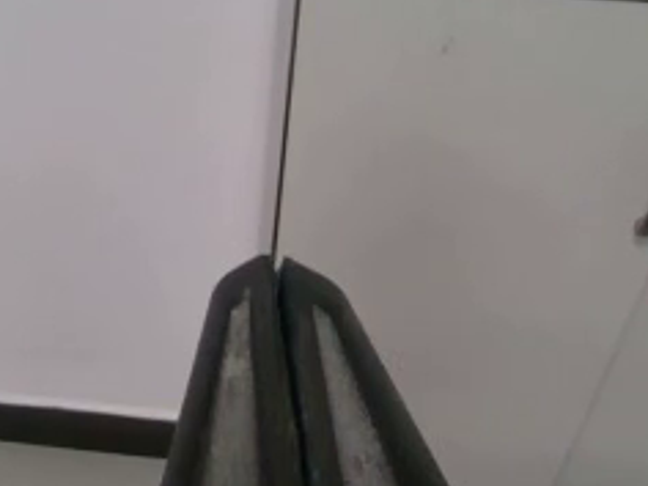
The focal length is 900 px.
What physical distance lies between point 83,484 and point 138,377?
151 millimetres

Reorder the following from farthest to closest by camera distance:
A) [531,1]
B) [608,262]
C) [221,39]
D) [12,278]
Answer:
[12,278] → [221,39] → [608,262] → [531,1]

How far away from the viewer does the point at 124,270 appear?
926mm

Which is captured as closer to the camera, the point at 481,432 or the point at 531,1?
the point at 531,1

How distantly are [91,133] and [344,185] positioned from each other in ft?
1.22

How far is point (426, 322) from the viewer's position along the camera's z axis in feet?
1.99

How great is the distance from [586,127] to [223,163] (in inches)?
15.85

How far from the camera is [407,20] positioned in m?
0.48

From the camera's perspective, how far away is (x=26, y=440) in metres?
1.07

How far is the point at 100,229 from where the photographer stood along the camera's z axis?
0.89 metres

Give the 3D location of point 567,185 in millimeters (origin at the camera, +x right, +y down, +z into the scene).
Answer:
(135, -31, 545)

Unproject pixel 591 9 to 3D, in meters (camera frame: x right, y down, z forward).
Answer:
(0.130, -0.114, 0.484)

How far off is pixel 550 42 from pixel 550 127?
0.162 feet

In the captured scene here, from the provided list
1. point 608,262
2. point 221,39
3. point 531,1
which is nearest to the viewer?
point 531,1

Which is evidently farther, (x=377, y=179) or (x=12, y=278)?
(x=12, y=278)

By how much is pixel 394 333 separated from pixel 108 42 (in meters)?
0.37

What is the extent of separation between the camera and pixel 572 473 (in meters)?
0.70

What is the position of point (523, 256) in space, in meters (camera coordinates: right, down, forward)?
(0.118, 0.010, 0.577)

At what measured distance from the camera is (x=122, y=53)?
78.3 centimetres

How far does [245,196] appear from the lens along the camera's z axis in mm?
867

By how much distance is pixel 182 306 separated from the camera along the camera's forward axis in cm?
95.2

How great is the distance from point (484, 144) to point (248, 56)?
1.040 ft

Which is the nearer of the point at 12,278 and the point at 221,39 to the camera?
the point at 221,39
